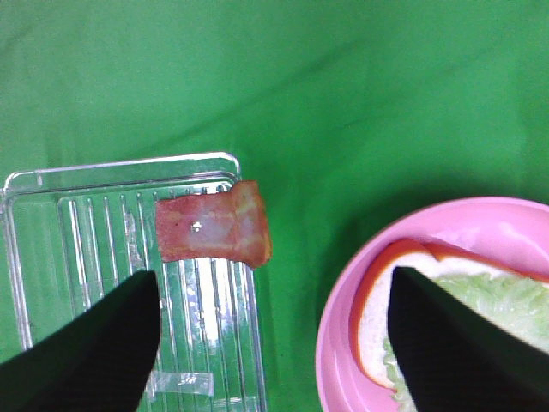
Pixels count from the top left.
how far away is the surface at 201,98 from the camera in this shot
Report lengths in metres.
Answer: I'd estimate 0.281 m.
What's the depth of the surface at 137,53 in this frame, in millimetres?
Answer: The depth is 278 mm.
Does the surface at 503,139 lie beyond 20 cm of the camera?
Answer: Yes.
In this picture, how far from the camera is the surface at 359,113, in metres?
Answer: Depth: 0.282 m.
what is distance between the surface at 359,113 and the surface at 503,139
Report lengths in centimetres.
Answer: They're about 9.7 cm apart.
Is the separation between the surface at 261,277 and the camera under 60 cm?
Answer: Yes.
